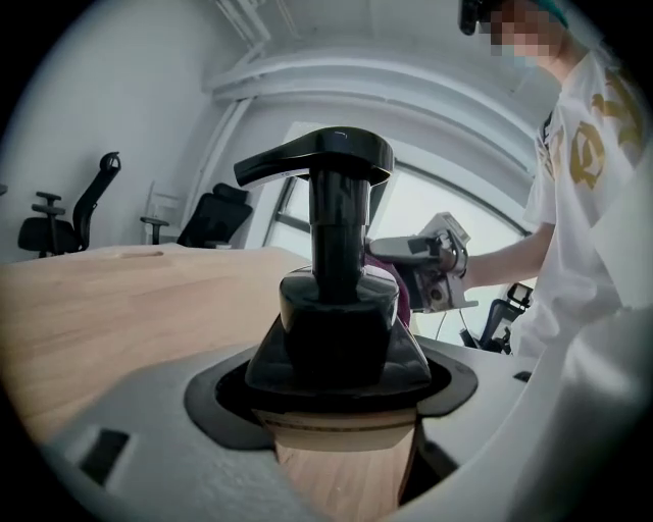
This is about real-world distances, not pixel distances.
Quick check: how far is point (256, 334) from point (210, 176)? Reply in plain English.
I'd say 1.75 metres.

Which one is closer to the lens, point (241, 196) or point (256, 334), in this image? Reply in plain English.
Looks like point (256, 334).

Could you estimate how far point (402, 177) is from the camera? Reply in plain English.
I'd say 1.26 metres.

Guess how far point (298, 230) is from the lens. Reply in plain English.
Estimated at 1.52 metres.

What's the range from the camera to point (444, 309)? Reply in plain English.
That's 0.18 metres.

Along the viewing direction, how far away is point (210, 176)? Reply in plain English.
1.18 metres.

